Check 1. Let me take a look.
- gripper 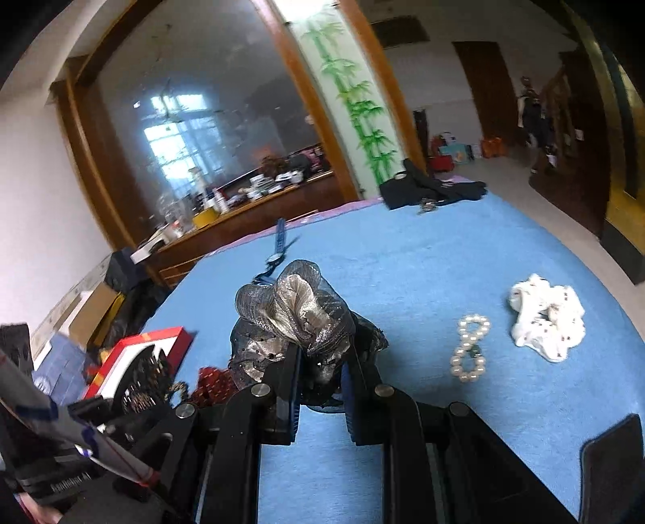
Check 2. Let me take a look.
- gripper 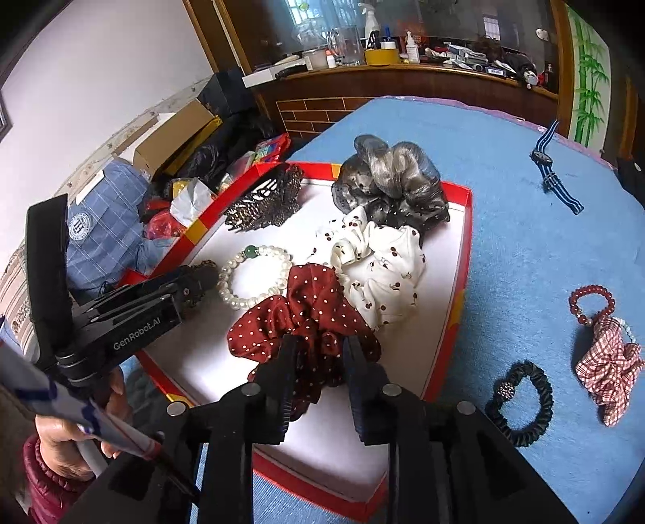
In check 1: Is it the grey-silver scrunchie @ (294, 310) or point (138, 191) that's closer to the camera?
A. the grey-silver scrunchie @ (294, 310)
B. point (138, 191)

A.

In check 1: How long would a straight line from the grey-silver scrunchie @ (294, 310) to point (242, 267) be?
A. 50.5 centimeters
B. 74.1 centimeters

A.

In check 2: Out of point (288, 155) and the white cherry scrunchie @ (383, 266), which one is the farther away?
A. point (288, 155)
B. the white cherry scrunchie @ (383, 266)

A.

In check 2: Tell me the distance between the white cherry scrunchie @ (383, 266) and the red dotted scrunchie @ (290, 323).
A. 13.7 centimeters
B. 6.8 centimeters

B.

